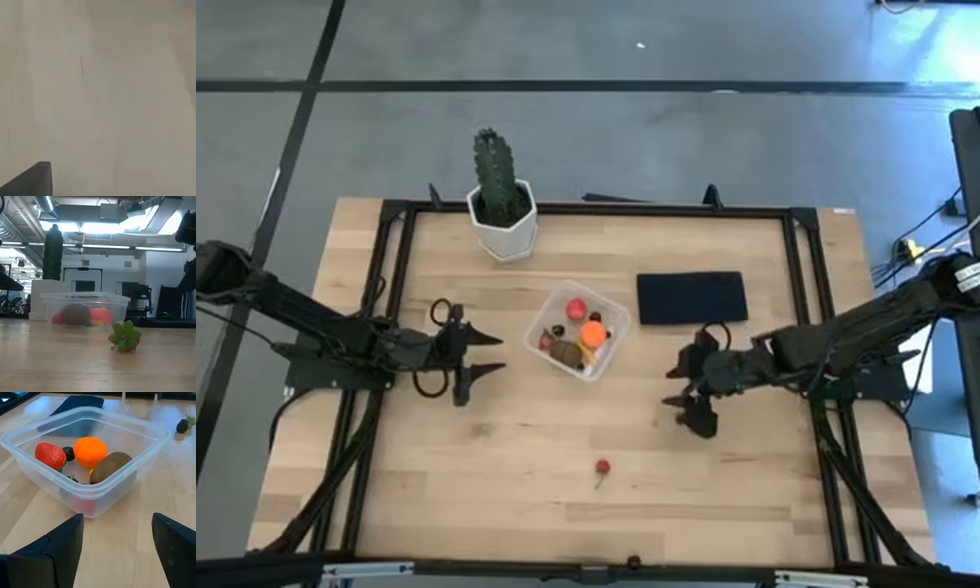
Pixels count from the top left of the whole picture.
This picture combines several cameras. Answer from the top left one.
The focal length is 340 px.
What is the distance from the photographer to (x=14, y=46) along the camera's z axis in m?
0.272

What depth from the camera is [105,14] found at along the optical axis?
267mm

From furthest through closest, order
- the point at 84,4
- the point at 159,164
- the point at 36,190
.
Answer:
the point at 84,4 > the point at 159,164 > the point at 36,190

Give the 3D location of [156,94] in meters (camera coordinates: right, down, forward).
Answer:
(0.038, -0.002, 0.218)

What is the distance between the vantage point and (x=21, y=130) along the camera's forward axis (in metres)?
0.228

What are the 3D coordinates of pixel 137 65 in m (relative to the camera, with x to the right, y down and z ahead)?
(0.027, -0.022, 0.235)

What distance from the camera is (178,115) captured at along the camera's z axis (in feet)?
0.678

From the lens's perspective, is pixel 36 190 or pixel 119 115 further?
pixel 119 115

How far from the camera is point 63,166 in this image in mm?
206

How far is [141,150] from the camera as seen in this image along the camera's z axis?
0.200 meters

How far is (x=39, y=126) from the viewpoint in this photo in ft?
0.742

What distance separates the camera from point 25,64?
0.259 meters

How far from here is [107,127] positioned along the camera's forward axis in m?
0.214

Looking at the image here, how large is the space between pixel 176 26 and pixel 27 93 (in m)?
0.116

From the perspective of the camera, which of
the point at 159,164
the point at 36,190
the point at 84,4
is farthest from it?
the point at 84,4

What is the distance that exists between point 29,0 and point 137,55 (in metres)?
0.117

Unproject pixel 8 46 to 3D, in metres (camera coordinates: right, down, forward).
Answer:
(-0.071, -0.040, 0.273)

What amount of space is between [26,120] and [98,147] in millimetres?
57

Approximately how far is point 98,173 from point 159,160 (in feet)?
0.121

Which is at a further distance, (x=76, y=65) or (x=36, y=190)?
(x=76, y=65)

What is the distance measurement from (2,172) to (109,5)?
15.0cm

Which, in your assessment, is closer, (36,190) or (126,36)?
(36,190)

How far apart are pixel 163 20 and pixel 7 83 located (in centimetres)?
12.3
